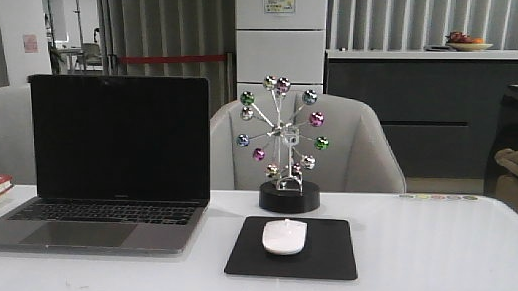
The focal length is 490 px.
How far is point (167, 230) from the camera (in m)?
0.709
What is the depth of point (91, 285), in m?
0.571
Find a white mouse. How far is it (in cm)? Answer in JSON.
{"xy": [284, 237], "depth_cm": 64.3}
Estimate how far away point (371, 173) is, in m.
0.976
